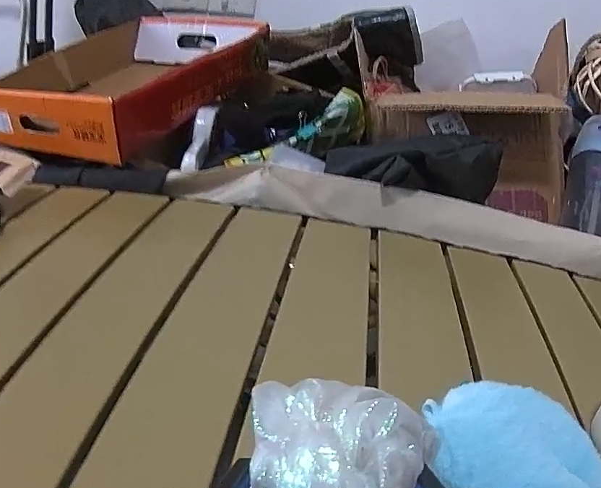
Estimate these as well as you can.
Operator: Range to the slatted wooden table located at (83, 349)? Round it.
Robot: Depth: 27 centimeters.
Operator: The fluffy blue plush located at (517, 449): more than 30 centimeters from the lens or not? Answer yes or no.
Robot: no
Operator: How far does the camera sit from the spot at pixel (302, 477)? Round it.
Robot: Estimated at 13 centimeters.
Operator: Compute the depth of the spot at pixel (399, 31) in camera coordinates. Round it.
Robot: Its depth is about 76 centimeters.
